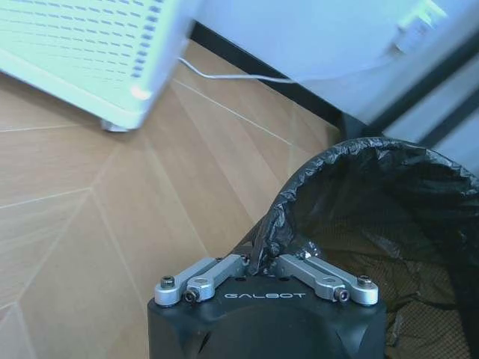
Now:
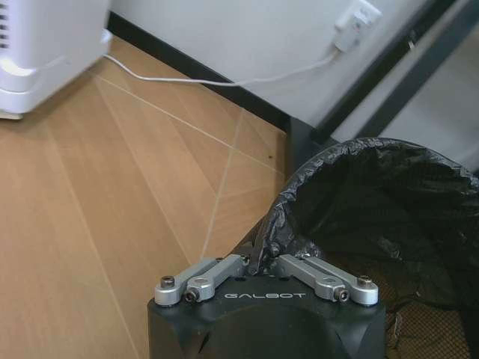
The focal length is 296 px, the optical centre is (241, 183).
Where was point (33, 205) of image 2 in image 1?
[151, 211]
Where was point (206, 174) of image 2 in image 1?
[275, 173]
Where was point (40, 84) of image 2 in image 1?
[149, 102]
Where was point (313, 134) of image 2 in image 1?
[363, 131]
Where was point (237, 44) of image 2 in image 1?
[297, 42]
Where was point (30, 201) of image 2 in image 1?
[148, 208]
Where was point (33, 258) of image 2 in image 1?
[162, 258]
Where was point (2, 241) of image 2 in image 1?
[138, 244]
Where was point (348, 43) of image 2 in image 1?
[410, 44]
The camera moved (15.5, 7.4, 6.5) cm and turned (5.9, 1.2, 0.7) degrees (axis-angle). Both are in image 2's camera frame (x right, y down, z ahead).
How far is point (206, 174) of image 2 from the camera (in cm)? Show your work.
In image 1: (275, 173)
Lens distortion: small
Corrected for the turn = (275, 173) rotated by (-5.9, -1.2, -0.7) degrees = (269, 203)
Shift in x = 269 - 206 = 63 px
Pixels from centre = 269 - 241 = 28 px
Depth = (focal length * move right - pixels from centre * move ahead) / shift = (296 * 15.5 - 28 * 6.5) / 63 = (4588 - 182) / 63 = 4406 / 63 = 69.9 cm
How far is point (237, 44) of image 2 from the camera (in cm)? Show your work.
In image 1: (297, 42)
Lens distortion: small
Corrected for the turn = (297, 42) rotated by (-5.9, -1.2, -0.7) degrees = (287, 78)
Shift in x = 287 - 237 = 50 px
Pixels from centre = 287 - 241 = 46 px
Depth = (focal length * move right - pixels from centre * move ahead) / shift = (296 * 15.5 - 46 * 6.5) / 50 = (4588 - 299) / 50 = 4289 / 50 = 85.8 cm
